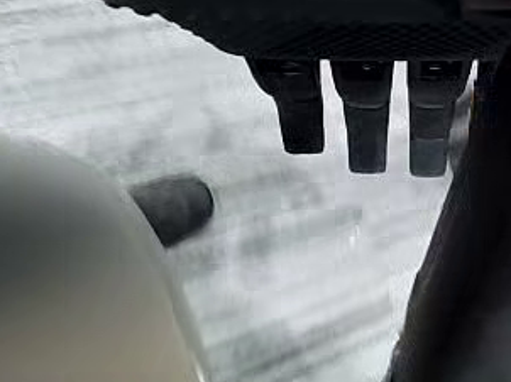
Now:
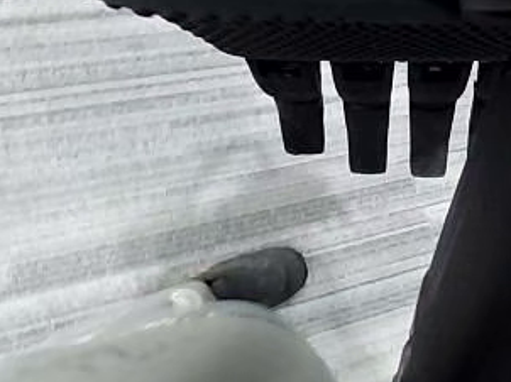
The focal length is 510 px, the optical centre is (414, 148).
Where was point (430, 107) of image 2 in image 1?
on the gripper
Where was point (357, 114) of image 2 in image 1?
on the gripper
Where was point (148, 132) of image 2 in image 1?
out of view
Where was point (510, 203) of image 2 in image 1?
on the gripper
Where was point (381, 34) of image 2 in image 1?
on the gripper
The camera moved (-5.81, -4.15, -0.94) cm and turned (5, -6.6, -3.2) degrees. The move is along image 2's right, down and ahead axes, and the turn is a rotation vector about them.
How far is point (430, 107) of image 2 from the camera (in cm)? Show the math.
In image 1: it moves with the camera, so can't triangulate
Depth by eye ≈ 14.5 cm
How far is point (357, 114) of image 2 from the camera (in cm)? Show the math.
In image 1: it moves with the camera, so can't triangulate
Depth by eye ≈ 14.1 cm
